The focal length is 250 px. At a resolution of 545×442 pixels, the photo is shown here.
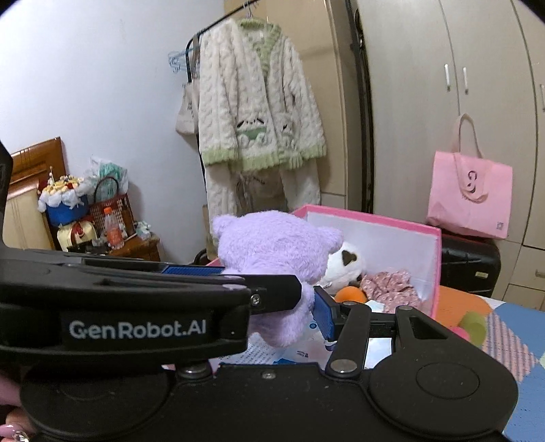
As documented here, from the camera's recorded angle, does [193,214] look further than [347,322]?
Yes

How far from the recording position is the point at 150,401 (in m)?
0.041

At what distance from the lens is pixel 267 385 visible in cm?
5.2

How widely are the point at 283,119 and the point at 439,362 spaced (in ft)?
3.472

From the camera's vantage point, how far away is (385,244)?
329 millimetres

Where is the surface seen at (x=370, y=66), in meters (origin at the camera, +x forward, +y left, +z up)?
(0.777, -0.405, 0.670)

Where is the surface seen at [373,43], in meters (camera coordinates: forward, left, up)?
(0.719, -0.418, 0.765)

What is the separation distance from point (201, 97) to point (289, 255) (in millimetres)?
847

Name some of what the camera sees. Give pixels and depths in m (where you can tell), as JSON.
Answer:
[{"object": "plush toy", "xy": [272, 245], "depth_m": 0.160}, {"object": "black case", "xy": [469, 265], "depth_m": 0.632}, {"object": "pink box", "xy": [374, 217], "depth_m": 0.326}, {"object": "orange ball", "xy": [351, 294], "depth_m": 0.295}, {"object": "cardigan", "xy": [258, 112], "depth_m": 0.865}, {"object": "patchwork bed cover", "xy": [511, 340]}]

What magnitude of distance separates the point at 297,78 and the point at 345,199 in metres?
0.620

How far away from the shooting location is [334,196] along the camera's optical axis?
1240 mm

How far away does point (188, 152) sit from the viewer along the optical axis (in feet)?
4.614

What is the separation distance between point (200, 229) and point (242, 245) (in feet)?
4.908

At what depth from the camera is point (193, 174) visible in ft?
4.831

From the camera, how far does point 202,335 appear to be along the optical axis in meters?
0.065

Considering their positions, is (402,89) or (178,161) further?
(178,161)

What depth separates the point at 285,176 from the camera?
1206mm

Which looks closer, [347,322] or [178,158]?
[347,322]
